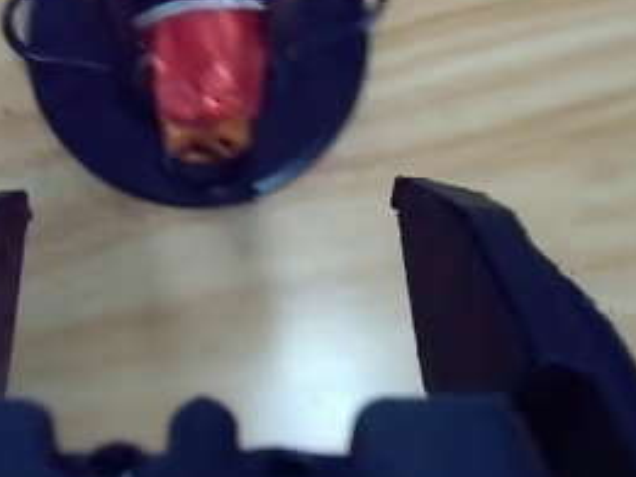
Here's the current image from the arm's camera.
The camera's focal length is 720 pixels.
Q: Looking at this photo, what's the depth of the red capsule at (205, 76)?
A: The camera is 7.0 inches from the red capsule at (205, 76).
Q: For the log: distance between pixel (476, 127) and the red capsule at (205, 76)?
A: It comes to 4.0 inches.
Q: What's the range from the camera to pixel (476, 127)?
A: Its depth is about 9.6 inches.
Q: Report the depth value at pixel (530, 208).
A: Roughly 9.6 inches.
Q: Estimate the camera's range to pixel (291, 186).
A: Somewhere near 9.2 inches.
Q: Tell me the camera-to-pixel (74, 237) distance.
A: Roughly 8.7 inches from the viewpoint.
